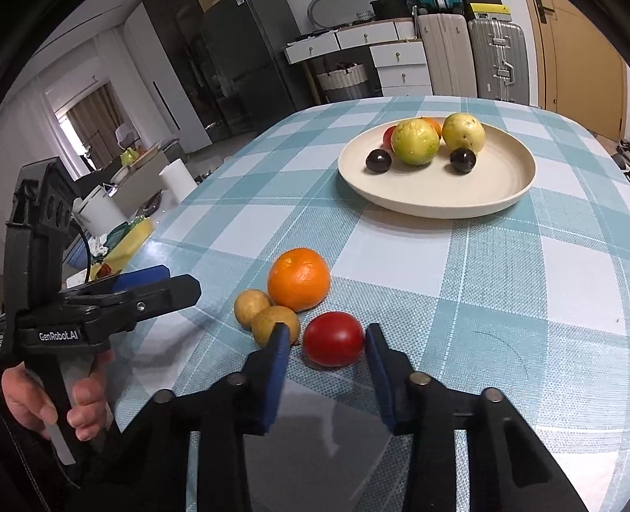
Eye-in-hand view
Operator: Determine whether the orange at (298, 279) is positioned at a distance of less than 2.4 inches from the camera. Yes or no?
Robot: No
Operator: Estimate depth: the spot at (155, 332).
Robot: The estimated depth of the spot at (155, 332) from the camera is 7.8 inches.
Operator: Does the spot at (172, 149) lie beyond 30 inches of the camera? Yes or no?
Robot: Yes
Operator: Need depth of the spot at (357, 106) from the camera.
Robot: The spot at (357, 106) appears at a camera distance of 18.3 inches.
